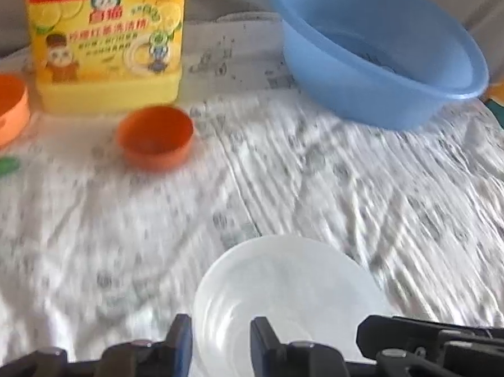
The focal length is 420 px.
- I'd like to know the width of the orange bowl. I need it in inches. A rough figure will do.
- My estimate is 3 inches.
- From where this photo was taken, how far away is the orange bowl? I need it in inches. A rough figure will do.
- It's about 15 inches away.
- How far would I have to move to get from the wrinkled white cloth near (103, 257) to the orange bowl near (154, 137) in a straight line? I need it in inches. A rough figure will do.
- The distance is about 5 inches.
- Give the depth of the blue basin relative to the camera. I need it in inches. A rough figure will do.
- The blue basin sits about 21 inches away.
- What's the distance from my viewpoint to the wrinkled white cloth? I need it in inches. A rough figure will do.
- The wrinkled white cloth sits about 12 inches away.
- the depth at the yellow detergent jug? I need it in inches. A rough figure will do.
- That's 13 inches.
